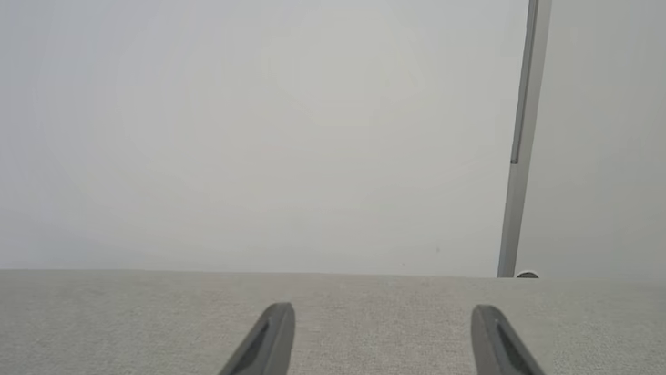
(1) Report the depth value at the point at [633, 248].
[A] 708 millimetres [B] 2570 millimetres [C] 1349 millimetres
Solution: A
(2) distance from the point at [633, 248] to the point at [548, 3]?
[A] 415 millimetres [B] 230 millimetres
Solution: A
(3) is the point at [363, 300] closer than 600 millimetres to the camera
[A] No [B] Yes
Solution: B
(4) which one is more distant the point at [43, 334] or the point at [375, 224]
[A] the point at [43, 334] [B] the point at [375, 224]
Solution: B
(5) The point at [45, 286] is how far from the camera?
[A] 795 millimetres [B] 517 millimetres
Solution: B
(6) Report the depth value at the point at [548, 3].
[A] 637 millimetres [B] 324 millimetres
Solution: A
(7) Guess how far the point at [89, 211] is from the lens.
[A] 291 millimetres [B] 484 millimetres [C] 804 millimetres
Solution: C
